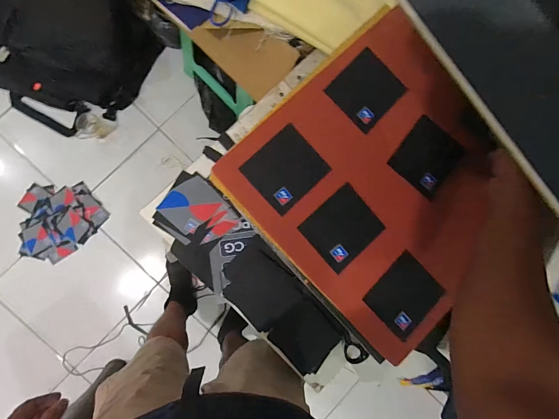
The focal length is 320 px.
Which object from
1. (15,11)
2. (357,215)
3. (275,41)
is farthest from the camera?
(15,11)

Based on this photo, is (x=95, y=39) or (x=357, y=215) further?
(x=95, y=39)

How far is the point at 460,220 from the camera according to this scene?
411 mm

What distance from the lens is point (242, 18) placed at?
1.867ft

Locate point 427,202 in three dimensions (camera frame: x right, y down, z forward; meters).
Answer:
(0.213, -0.011, 0.457)

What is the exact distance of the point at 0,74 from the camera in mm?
1079

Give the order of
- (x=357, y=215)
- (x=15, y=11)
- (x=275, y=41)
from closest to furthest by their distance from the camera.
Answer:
(x=357, y=215), (x=275, y=41), (x=15, y=11)

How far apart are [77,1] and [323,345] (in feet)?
4.35

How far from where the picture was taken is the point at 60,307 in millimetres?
1113

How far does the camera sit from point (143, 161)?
3.787ft

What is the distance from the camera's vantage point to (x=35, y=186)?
1110 mm

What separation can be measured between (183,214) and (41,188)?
2.827 ft

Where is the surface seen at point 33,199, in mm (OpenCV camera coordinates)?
(-852, -36, 1102)

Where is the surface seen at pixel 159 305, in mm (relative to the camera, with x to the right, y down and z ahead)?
(-427, 341, 1132)

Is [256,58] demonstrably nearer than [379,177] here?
No

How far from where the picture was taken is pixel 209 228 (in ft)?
1.86

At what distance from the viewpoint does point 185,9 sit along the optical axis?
55.9 centimetres

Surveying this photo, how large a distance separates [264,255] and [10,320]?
42.05 inches

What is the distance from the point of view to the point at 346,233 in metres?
0.45

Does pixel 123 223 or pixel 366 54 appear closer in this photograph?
pixel 366 54

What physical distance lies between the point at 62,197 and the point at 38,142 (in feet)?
0.67

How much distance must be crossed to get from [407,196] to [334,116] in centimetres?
15.9

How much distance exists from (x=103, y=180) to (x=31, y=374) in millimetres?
704
